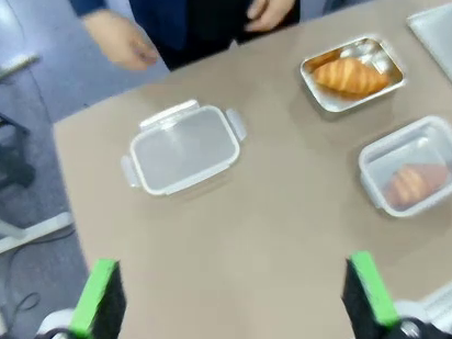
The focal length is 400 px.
Q1. Before I pick it up, is the tray at (x=374, y=53) wider than 20 cm?
A1. Nope

Q2. What is the distance between the camera and the tray at (x=374, y=53)?
A2. 75.2 cm

